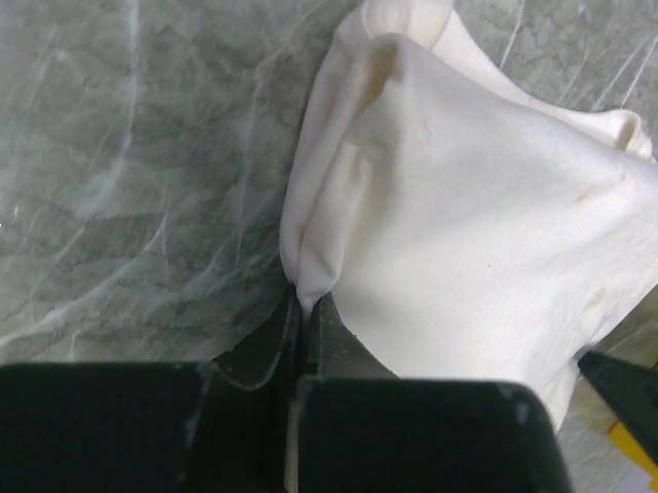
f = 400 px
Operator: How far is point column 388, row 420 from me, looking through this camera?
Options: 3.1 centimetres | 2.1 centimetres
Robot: 3.1 centimetres
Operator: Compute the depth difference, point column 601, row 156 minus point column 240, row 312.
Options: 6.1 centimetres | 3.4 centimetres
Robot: 3.4 centimetres
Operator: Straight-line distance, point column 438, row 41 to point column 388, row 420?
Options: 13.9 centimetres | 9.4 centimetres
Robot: 13.9 centimetres
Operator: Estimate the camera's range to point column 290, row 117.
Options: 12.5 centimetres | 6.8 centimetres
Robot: 12.5 centimetres
